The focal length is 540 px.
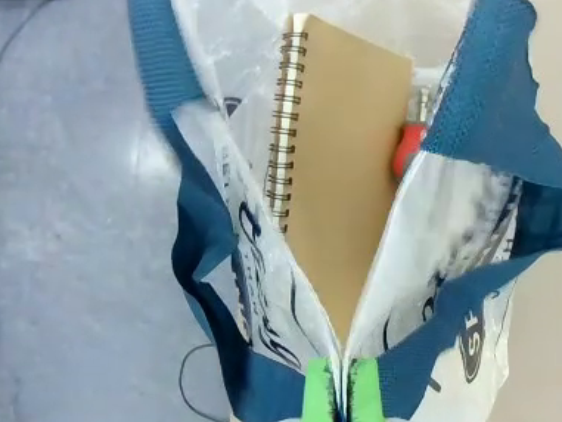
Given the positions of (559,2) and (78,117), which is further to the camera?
(78,117)

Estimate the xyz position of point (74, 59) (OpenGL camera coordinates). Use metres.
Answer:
(-0.570, 0.411, -1.354)

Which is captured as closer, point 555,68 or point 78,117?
point 555,68

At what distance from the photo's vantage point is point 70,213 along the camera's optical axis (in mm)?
1399

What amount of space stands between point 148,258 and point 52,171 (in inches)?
15.01

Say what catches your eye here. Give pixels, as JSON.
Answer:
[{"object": "handle", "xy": [499, 77]}]

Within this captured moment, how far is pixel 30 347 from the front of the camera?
4.892 feet

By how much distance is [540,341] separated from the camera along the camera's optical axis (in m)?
0.381

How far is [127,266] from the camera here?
1.366m

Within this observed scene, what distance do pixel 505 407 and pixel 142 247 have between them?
3.612 ft

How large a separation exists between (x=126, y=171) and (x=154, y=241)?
0.630ft

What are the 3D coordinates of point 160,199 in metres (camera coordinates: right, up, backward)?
(-0.304, 0.029, -1.322)

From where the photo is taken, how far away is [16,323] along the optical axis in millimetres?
1495

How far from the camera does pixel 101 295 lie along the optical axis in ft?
4.587

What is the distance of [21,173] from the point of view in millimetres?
1435

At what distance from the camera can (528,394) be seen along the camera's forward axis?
15.25 inches

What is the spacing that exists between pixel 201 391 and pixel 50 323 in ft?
1.649
